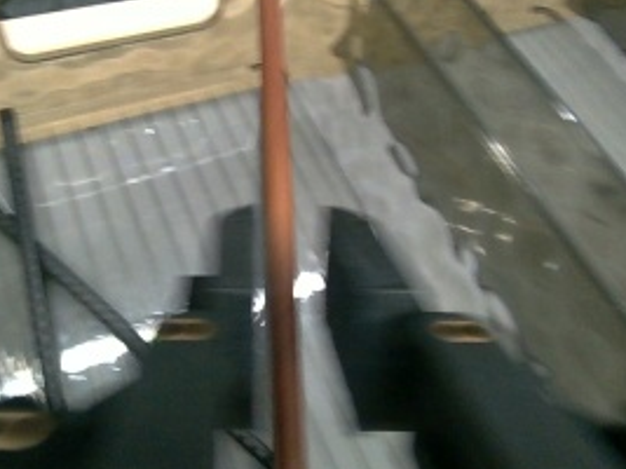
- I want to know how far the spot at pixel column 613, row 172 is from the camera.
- 0.155m
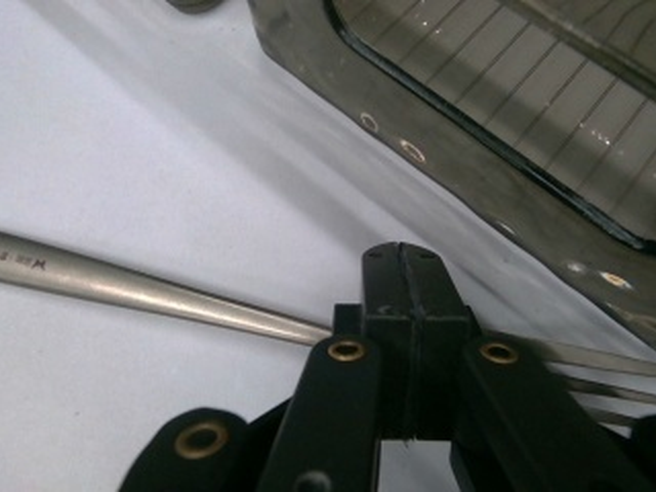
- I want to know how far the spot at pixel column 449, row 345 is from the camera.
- 0.073m
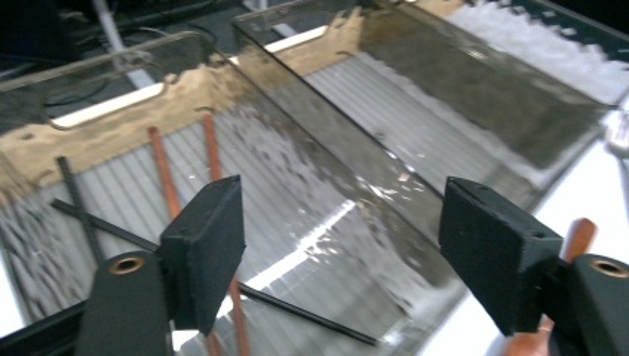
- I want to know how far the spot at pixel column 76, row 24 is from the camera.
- 1.525m
